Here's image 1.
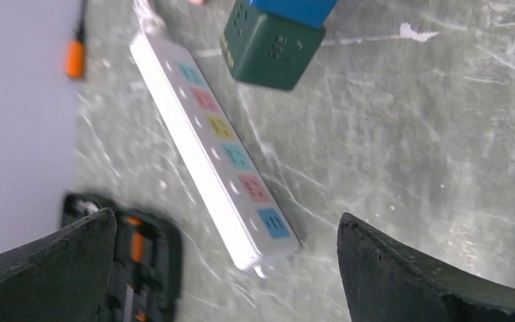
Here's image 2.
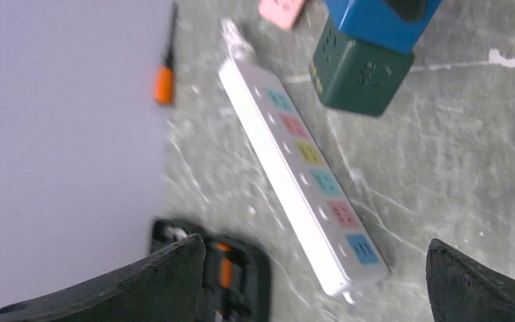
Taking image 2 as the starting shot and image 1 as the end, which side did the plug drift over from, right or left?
Right
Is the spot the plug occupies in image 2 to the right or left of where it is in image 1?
Right
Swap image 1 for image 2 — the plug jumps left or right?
Right
